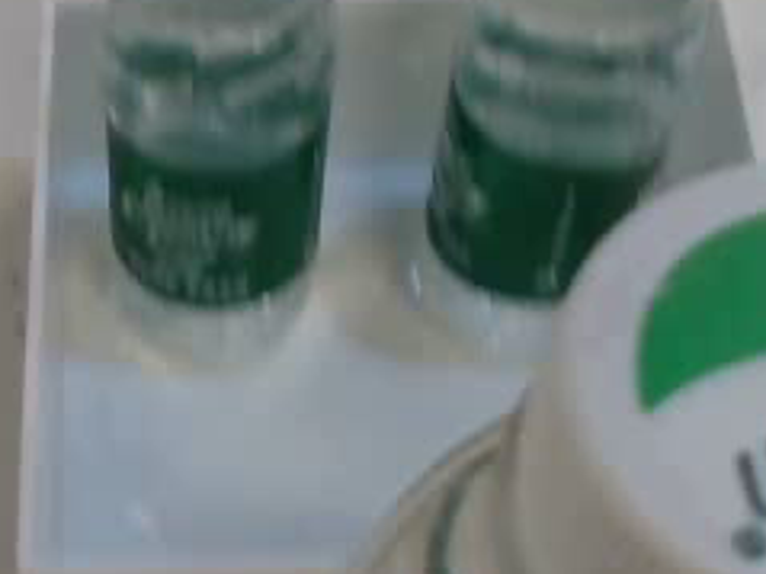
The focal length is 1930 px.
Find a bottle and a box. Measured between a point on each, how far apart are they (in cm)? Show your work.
Bottle: pixel (216, 4), depth ~ 46.1 cm
Box: pixel (203, 508), depth ~ 54.8 cm
Offset in the image plane ~ 12.4 cm
Depth offset = 54.8 - 46.1 = 8.7 cm
Total distance = sqrt(offset in the image plane**2 + depth offset**2) = sqrt(12.4**2 + 8.7**2) = 15.1 cm
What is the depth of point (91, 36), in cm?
56.9
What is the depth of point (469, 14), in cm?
49.4
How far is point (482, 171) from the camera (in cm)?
50.8
